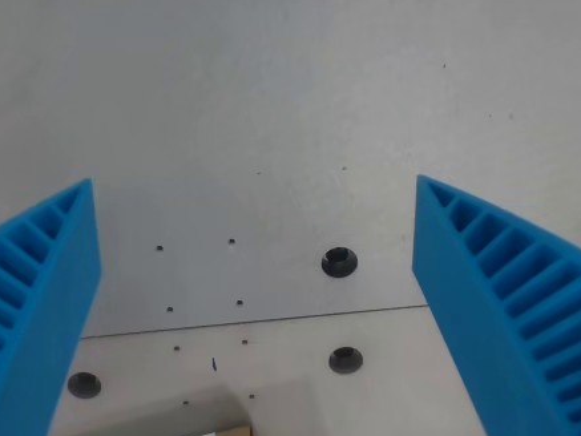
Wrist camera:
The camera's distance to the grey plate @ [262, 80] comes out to 35.8 centimetres.
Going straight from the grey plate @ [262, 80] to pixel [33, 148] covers 11.0 centimetres.
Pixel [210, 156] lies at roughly 37.3 centimetres from the camera.
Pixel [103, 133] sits 36.5 centimetres from the camera.
